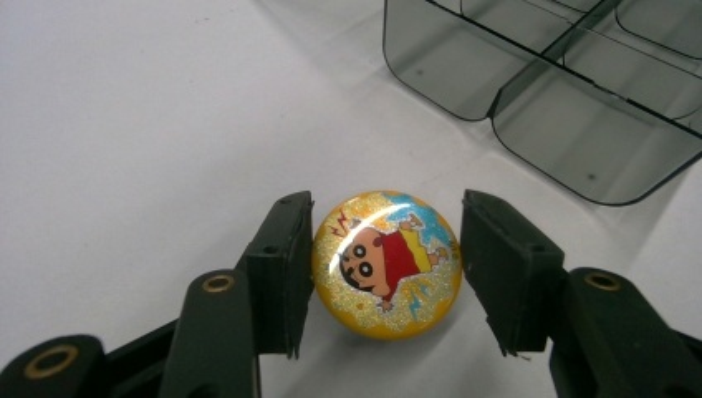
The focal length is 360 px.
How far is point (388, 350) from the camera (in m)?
0.111
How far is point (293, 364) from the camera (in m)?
0.109
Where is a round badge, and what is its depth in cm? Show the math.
Pixel: (386, 252)
Edge pixels: (313, 265), (461, 265)
Apparent span = 461 − 313 = 148 px
Real span ≈ 3.7 cm
Distance = focal length × real span / apparent span = 360 × 3.7 / 148 = 9.0 cm
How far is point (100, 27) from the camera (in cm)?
20.0
